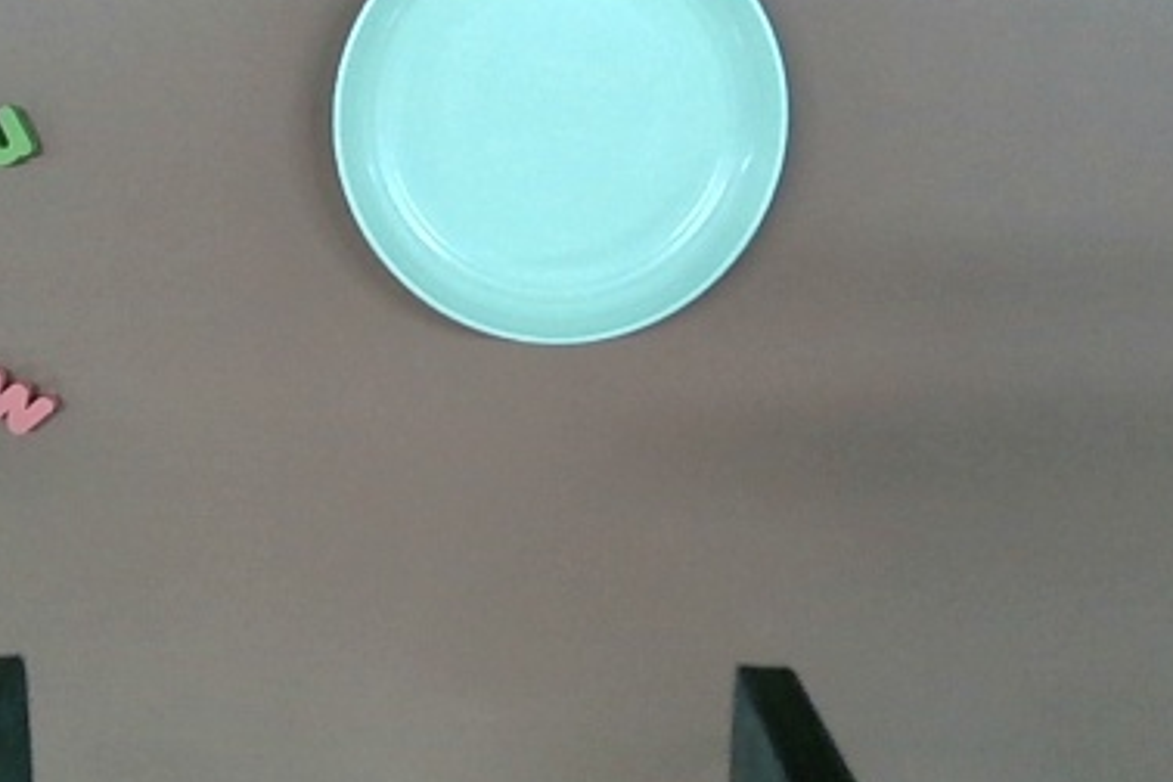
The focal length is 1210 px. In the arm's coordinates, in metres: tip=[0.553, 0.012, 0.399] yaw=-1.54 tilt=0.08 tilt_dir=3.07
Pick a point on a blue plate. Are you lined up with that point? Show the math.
Blue plate: pixel (563, 79)
Where the gripper would land: (444, 221)
Offset right in the image ~ 0.054 m
Offset up in the image ~ 0.064 m
Image right, in the arm's axes = (cos(yaw), sin(yaw)) = (cos(-1.54), sin(-1.54)) = (0.031, -1.000)
Image up, in the arm's axes = (-sin(yaw), cos(yaw)) = (1.000, 0.031)
Move = offset right * image right + offset up * image up = 0.054 * (0.031, -1.000) + 0.064 * (1.000, 0.031) = (0.066, -0.052) m
New position = tip + move = (0.553, 0.012) + (0.066, -0.052) = (0.619, -0.040) m
Distance to move = sqrt(0.066**2 + (-0.052)**2) = 0.084 m
Lined up (within 0.02 m)? 0.084 >= 0.02, so no
